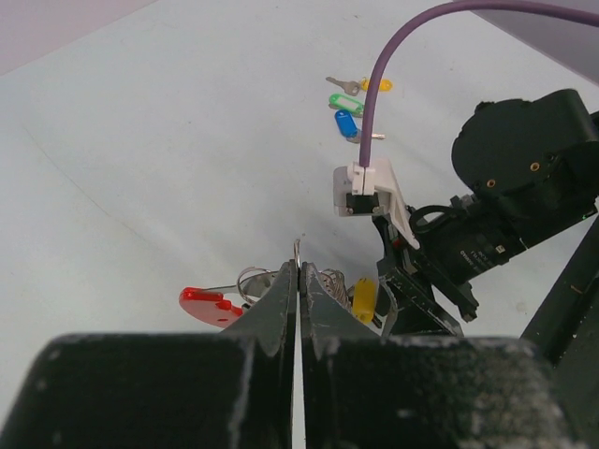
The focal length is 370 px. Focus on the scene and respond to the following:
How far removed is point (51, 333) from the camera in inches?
14.03

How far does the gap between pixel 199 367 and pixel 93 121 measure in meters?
0.54

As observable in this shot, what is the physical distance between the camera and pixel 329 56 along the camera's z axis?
0.56 metres

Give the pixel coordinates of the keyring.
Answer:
(297,249)

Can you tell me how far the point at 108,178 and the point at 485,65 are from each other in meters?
0.58

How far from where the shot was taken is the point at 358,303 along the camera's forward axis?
15.48 inches

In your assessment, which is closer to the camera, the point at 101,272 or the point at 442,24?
the point at 101,272

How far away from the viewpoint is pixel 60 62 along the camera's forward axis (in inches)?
20.24

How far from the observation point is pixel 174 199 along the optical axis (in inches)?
17.09

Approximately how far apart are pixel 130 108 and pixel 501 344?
547 millimetres

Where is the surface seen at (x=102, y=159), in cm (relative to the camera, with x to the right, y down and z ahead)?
(-24.8, -8.4, 45.0)

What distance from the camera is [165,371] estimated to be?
0.03 m

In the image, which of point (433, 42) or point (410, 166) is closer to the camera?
point (410, 166)

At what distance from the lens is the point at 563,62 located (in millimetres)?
635

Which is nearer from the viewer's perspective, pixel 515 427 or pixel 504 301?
pixel 515 427

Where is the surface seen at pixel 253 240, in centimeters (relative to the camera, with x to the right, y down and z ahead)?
(-5.7, 1.5, 41.8)

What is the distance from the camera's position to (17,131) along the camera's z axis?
457 mm

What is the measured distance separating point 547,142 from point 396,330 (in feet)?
0.61
